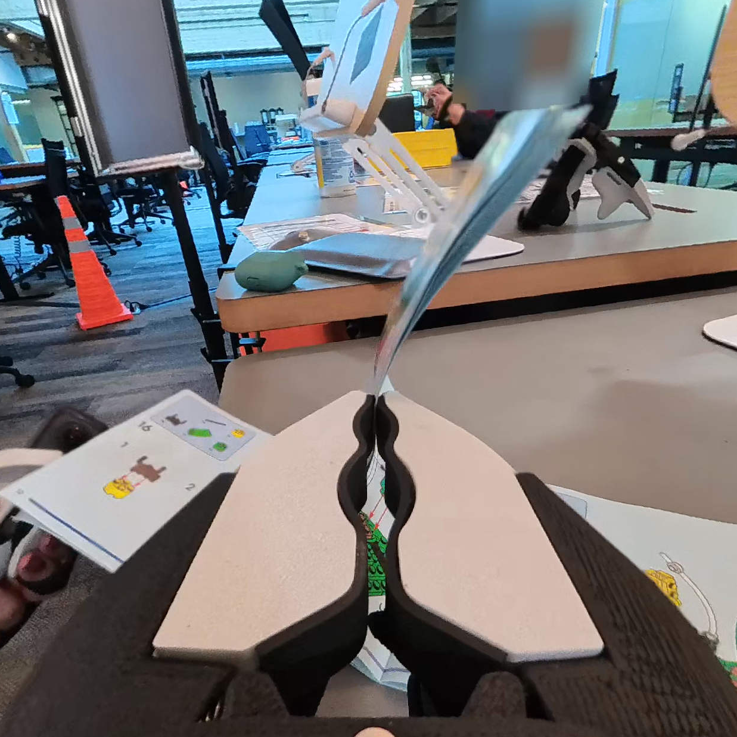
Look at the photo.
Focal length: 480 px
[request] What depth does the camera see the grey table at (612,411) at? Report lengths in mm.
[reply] 312 mm
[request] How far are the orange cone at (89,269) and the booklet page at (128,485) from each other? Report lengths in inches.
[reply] 123.7 in
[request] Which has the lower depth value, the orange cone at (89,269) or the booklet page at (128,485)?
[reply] the booklet page
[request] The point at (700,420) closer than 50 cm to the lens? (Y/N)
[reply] Y
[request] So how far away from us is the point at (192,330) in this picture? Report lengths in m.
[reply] 2.798 m
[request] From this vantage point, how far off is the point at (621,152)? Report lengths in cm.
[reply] 58.1 cm
